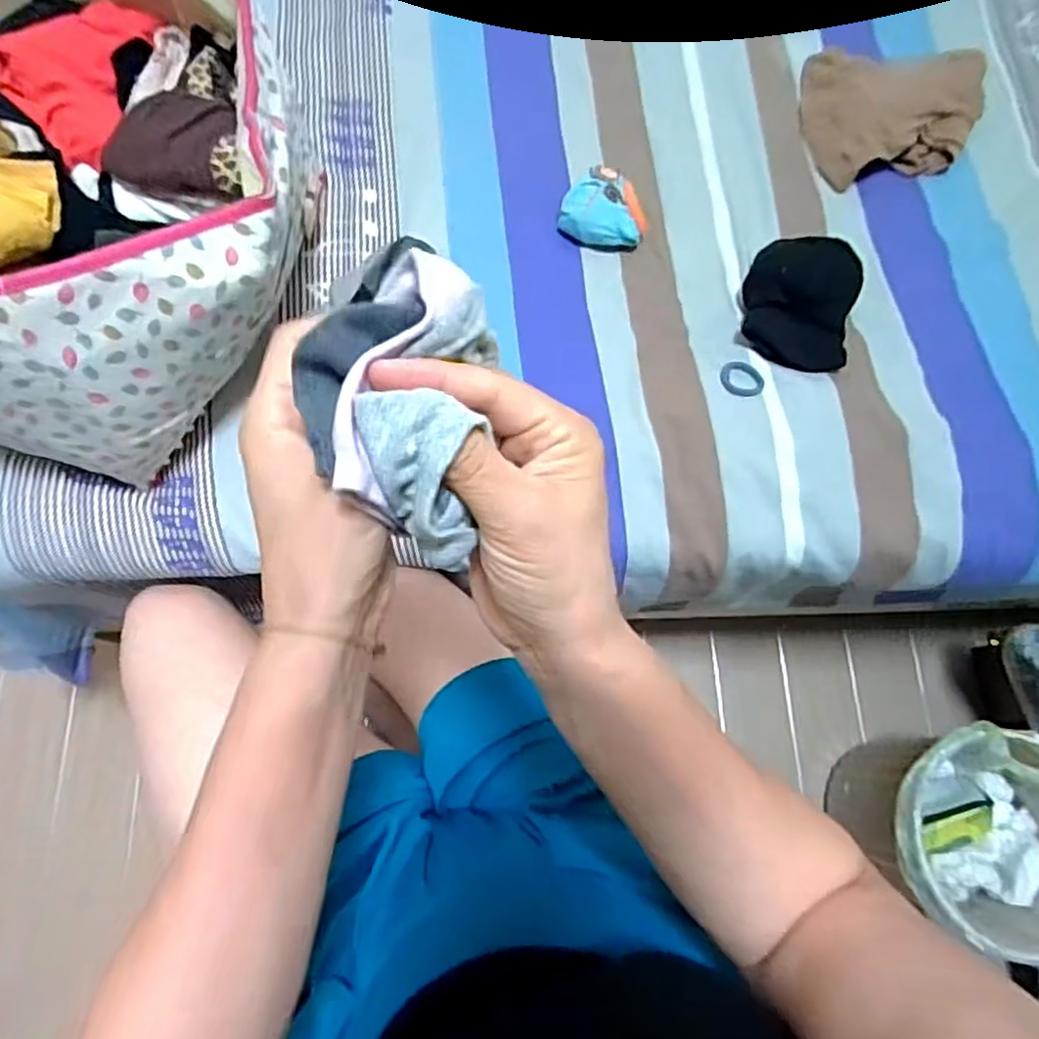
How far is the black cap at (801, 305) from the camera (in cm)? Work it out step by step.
Opposite edges: (804, 236), (804, 373)
Actual size ≈ 13.4 cm
Size in pixels = 373 - 236 = 137 px
Focal length ≈ 670 px
Depth = focal length * actual size / size in pixels = 670 * 13.4 / 137 = 65.5 cm
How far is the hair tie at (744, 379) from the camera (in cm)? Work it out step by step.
Opposite edges: (719, 379), (764, 379)
Actual size ≈ 4.2 cm
Size in pixels = 764 - 719 = 45 px
Depth = focal length * actual size / size in pixels = 670 * 4.2 / 45 = 62.5 cm
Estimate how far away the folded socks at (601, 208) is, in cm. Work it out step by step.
Opposite edges: (557, 222), (646, 222)
Actual size ≈ 9.1 cm
Size in pixels = 646 - 557 = 89 px
Depth = focal length * actual size / size in pixels = 670 * 9.1 / 89 = 68.5 cm
